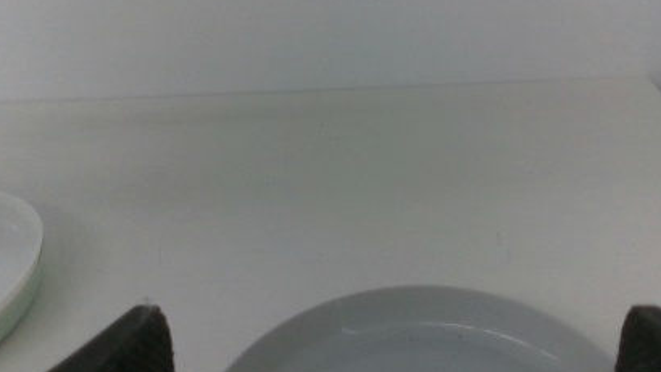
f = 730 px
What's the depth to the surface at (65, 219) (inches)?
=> 18.9 inches
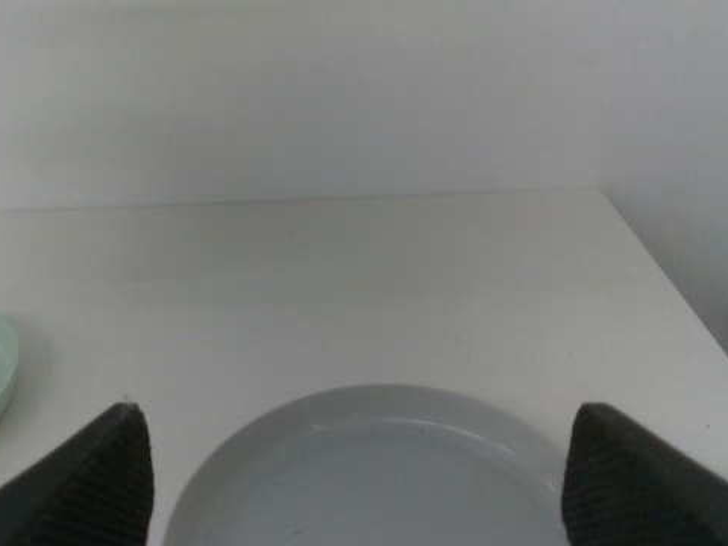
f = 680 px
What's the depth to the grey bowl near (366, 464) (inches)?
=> 13.6 inches
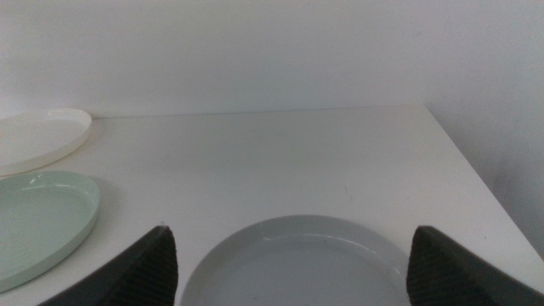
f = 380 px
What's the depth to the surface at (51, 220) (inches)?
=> 15.9 inches
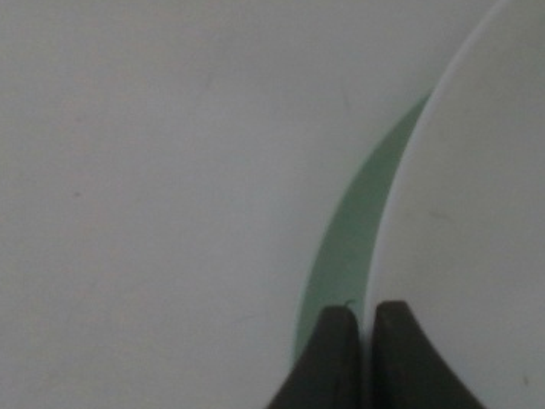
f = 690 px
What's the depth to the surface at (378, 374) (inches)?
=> 3.9 inches
